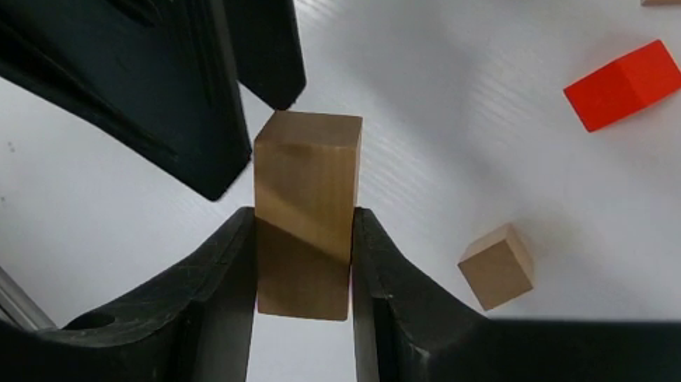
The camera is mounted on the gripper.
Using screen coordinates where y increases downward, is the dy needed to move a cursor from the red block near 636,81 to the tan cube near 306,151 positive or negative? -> positive
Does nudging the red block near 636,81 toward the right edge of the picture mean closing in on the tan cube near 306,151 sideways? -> no
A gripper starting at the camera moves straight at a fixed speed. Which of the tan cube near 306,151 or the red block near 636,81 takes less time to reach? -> the tan cube
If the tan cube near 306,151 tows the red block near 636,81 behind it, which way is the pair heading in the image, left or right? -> left
